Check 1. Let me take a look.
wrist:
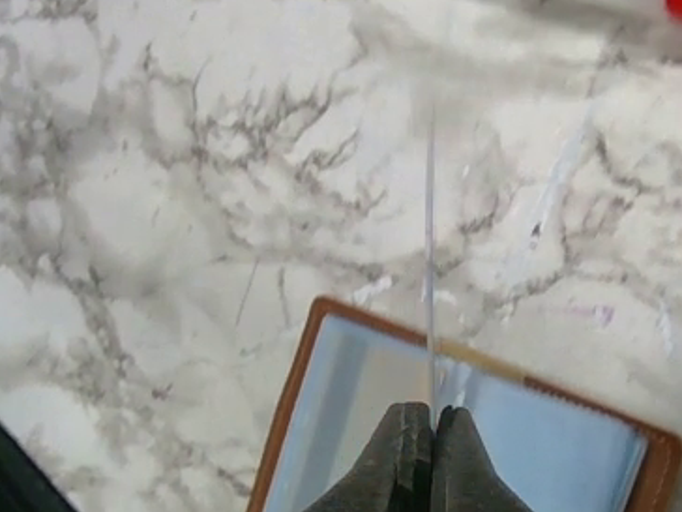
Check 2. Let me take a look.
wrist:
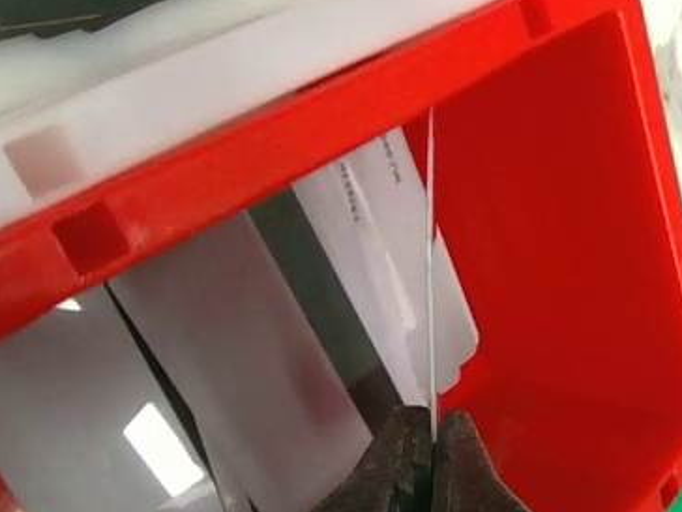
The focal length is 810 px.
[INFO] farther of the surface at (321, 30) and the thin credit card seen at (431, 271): The thin credit card seen at (431, 271).
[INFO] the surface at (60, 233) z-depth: 98 millimeters.
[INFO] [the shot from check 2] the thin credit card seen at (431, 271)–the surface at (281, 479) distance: 69 millimeters.
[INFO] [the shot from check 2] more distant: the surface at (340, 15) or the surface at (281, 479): The surface at (281, 479).
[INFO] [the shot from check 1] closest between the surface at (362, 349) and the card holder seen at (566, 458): The card holder seen at (566, 458).
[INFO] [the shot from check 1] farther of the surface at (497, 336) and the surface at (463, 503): The surface at (497, 336).
